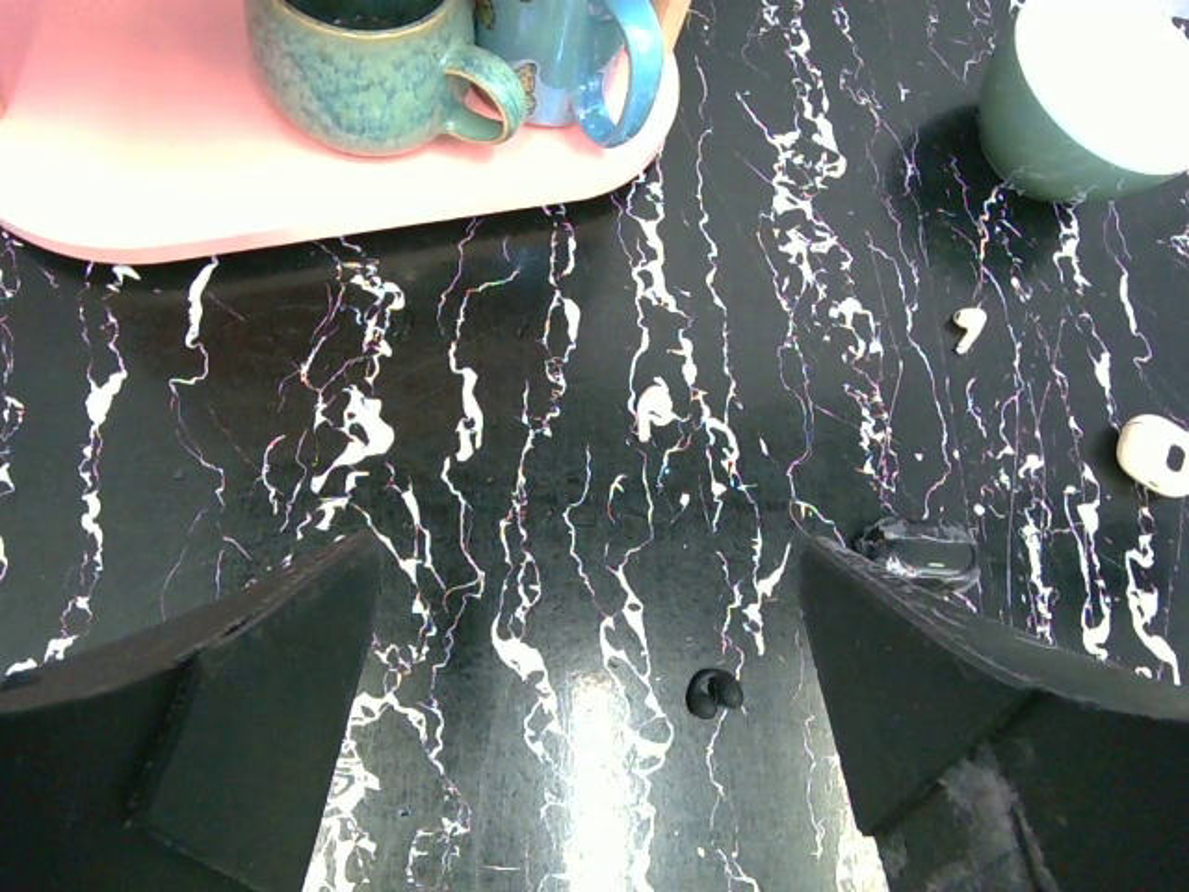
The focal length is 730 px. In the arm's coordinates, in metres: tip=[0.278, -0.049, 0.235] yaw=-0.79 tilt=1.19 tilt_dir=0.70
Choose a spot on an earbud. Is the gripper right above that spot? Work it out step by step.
Earbud: pixel (712, 688)
Spot straight below the gripper: (496, 628)
Gap right in the picture: about 0.113 m
Gap up in the picture: about -0.027 m
Picture right, in the arm's axes = (cos(yaw), sin(yaw)) = (cos(-0.79), sin(-0.79)) = (0.704, -0.710)
Picture up, in the arm's axes = (-sin(yaw), cos(yaw)) = (0.710, 0.704)
Move = gap right * picture right + gap up * picture up = 0.113 * (0.704, -0.710) + (-0.027) * (0.710, 0.704) = (0.060, -0.099) m
Target = tip + move = (0.278, -0.049) + (0.060, -0.099) = (0.338, -0.148) m
Distance to move = sqrt(0.060^2 + (-0.099)^2) = 0.116 m
Lined up (within 0.02 m)? 0.116 >= 0.02, so no
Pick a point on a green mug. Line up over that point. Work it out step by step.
Green mug: pixel (374, 75)
Spot straight below the gripper: (496, 628)
Gap right in the picture: about -0.076 m
Gap up in the picture: about 0.232 m
Picture right, in the arm's axes = (cos(yaw), sin(yaw)) = (cos(-0.79), sin(-0.79)) = (0.704, -0.710)
Picture up, in the arm's axes = (-sin(yaw), cos(yaw)) = (0.710, 0.704)
Move = gap right * picture right + gap up * picture up = -0.076 * (0.704, -0.710) + 0.232 * (0.710, 0.704) = (0.111, 0.217) m
Target = tip + move = (0.278, -0.049) + (0.111, 0.217) = (0.389, 0.168) m
Distance to move = sqrt(0.111^2 + 0.217^2) = 0.244 m
Lined up already (within 0.02 m)? 0.244 >= 0.02, so no
